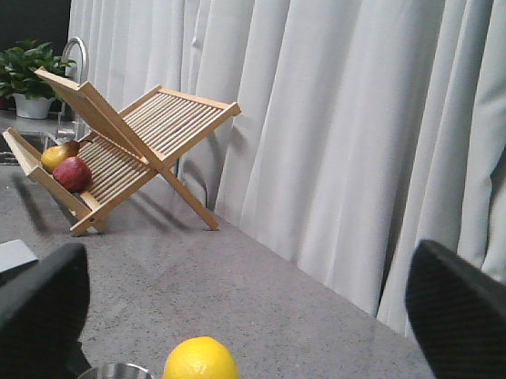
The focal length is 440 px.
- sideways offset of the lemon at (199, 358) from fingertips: 5 cm left
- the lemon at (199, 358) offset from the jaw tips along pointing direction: 19 cm
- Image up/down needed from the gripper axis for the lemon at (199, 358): Down
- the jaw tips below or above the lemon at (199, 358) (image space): Above
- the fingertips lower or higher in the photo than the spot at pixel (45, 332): Higher
